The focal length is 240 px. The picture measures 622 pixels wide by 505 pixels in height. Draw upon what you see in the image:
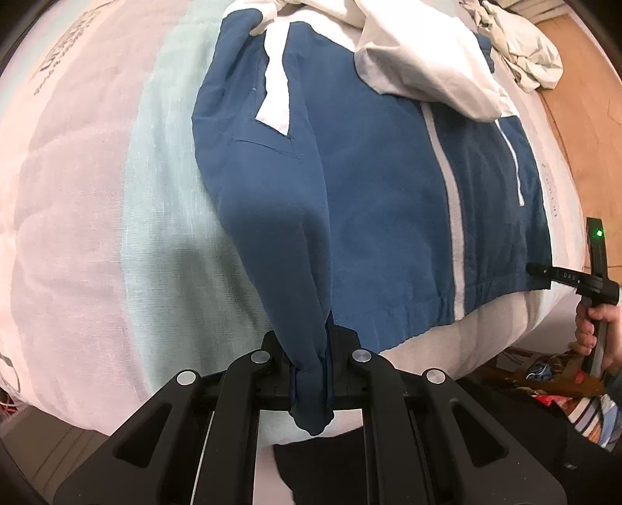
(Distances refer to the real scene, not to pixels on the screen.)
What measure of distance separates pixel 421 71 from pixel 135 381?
0.355m

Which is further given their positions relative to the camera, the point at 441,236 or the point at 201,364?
the point at 441,236

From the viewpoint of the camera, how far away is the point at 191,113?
0.140 m

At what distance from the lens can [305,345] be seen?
3.35 inches

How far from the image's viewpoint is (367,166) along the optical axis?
177 mm

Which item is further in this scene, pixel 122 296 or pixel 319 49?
pixel 319 49

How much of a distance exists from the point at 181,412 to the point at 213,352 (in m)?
0.093

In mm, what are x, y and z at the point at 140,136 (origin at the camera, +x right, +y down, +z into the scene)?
(-132, -93, 137)

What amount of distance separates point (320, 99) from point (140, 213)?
16.7 cm

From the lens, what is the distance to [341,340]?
0.095 meters

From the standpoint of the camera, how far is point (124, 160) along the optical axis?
13.5 cm

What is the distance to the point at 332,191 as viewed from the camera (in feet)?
0.554

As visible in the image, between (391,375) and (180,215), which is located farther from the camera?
(180,215)

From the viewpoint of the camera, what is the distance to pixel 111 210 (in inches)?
5.20

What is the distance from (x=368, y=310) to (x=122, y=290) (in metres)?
0.177

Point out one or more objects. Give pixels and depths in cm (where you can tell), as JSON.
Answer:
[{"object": "large navy jacket", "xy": [381, 202], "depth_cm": 17.6}, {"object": "bed", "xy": [70, 202]}]

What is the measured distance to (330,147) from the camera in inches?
6.77

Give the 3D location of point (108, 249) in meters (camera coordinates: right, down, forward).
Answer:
(-0.145, -0.005, 0.130)
